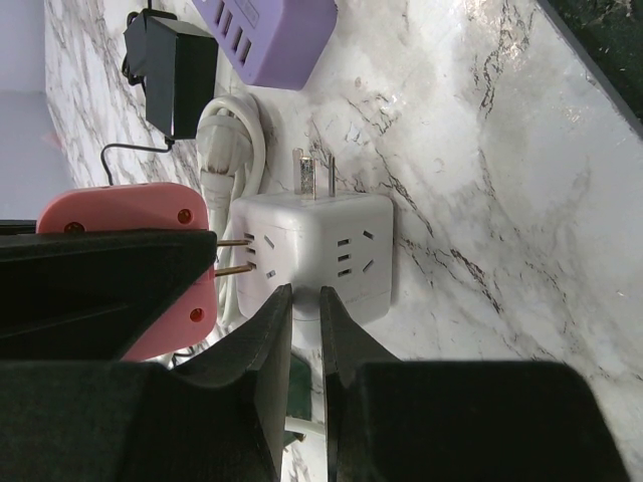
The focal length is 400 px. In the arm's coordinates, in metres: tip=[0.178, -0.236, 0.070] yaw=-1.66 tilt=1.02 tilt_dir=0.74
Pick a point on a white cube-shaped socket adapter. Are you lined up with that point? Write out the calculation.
White cube-shaped socket adapter: pixel (311, 245)
Going straight down, the gripper lands at: (358, 279)
Offset right in the picture ~ 0.001 m
Offset up in the picture ~ 0.020 m
Picture right, in the arm's axes = (cos(yaw), sin(yaw)) = (cos(-1.66), sin(-1.66)) = (-0.089, -0.996)
Picture up, in the arm's axes = (-sin(yaw), cos(yaw)) = (0.996, -0.089)
Move = offset right * picture right + offset up * picture up = 0.001 * (-0.089, -0.996) + 0.020 * (0.996, -0.089) = (0.020, -0.003) m
Target = tip + move = (0.178, -0.236) + (0.020, -0.003) = (0.198, -0.239) m
Length of the move = sqrt(0.020**2 + (-0.003)**2) = 0.02022 m
Lined up (within 0.02 m)? 0.02022 >= 0.02, so no
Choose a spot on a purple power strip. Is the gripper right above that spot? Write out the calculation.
Purple power strip: pixel (273, 40)
Going straight down, the gripper lands at: (358, 279)
Offset right in the picture ~ -0.051 m
Offset up in the picture ~ 0.101 m
Picture right, in the arm's axes = (cos(yaw), sin(yaw)) = (cos(-1.66), sin(-1.66)) = (-0.089, -0.996)
Picture up, in the arm's axes = (-sin(yaw), cos(yaw)) = (0.996, -0.089)
Move = offset right * picture right + offset up * picture up = -0.051 * (-0.089, -0.996) + 0.101 * (0.996, -0.089) = (0.105, 0.042) m
Target = tip + move = (0.178, -0.236) + (0.105, 0.042) = (0.283, -0.194) m
Length of the move = sqrt(0.105**2 + 0.042**2) = 0.113 m
Lined up (within 0.02 m)? 0.113 >= 0.02, so no
